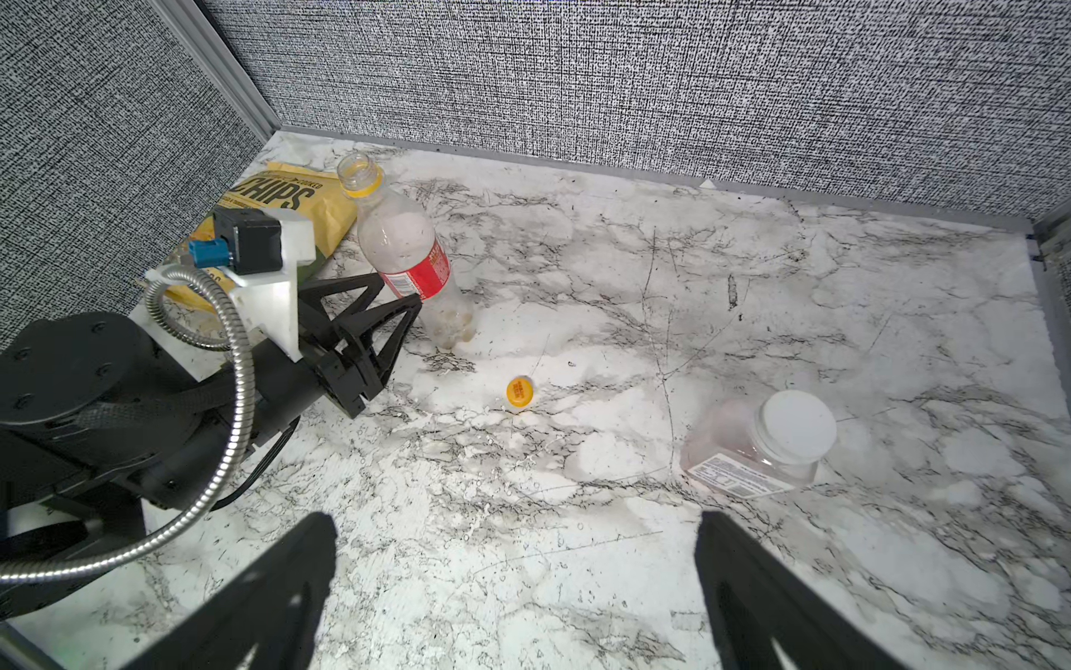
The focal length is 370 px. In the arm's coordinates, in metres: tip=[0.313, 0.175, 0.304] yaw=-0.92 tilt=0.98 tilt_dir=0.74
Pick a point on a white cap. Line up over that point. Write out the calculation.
White cap: at (794, 434)
Where the gripper would land: (563, 549)
Gap right in the image ≈ 0.145 m
Gap up in the image ≈ 0.057 m
Image right, in the arm's axes = (cos(yaw), sin(yaw)) = (cos(-0.92), sin(-0.92)) = (0.606, -0.796)
Image up, in the arm's axes = (-sin(yaw), cos(yaw)) = (0.796, 0.606)
Move = gap right × image right + gap up × image up = 0.145 × (0.606, -0.796) + 0.057 × (0.796, 0.606) = (0.133, -0.081) m
New position = tip + move = (0.313, 0.175) + (0.133, -0.081) = (0.446, 0.094) m
Length of the move = √(0.133² + (-0.081)²) = 0.156 m
Already lined up (within 0.02 m)? 0.156 ≥ 0.02, so no
